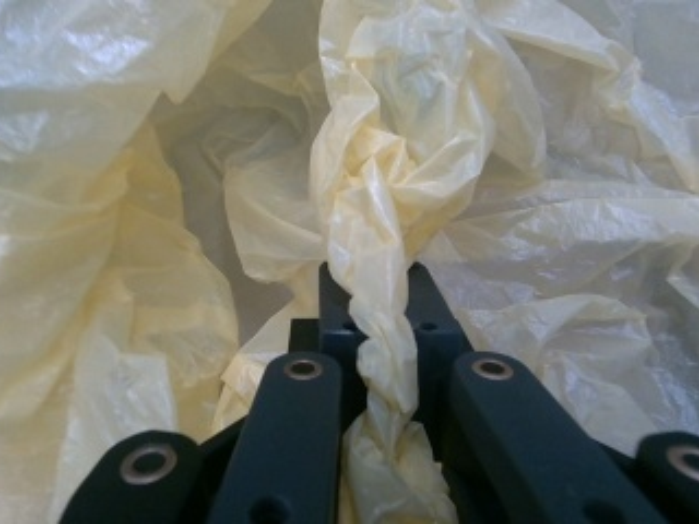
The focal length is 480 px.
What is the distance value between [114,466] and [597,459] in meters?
0.057

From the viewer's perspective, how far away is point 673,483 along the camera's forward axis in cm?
5.6

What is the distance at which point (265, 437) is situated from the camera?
0.059 meters

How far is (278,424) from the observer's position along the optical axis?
6.1 cm

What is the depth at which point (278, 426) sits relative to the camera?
61 mm

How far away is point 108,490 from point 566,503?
5.0 centimetres

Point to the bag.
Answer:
(378, 271)

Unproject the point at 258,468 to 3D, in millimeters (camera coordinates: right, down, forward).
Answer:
(-11, 24, 54)

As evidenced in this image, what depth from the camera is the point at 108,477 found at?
0.055 metres

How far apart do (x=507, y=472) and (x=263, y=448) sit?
29mm

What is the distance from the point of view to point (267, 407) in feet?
0.212

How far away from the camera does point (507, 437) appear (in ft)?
0.195

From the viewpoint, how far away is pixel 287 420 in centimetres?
6.2

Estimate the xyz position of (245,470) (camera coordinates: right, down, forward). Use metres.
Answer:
(-0.012, 0.024, 0.054)
